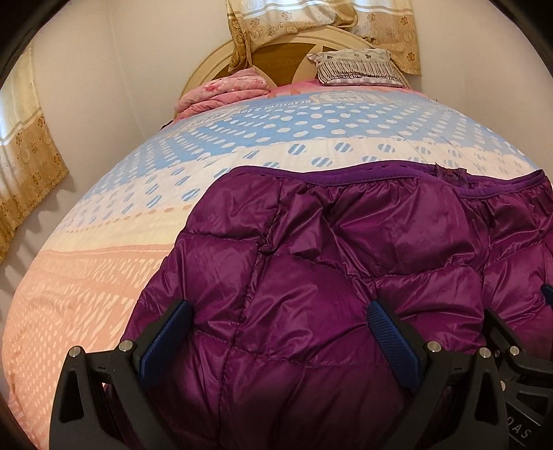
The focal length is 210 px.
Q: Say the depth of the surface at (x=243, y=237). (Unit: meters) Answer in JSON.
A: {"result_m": 0.121}
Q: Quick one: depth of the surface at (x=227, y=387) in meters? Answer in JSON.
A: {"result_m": 0.077}
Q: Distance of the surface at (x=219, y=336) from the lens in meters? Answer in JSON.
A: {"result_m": 0.094}
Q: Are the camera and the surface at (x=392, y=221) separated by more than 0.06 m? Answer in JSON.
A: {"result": true}
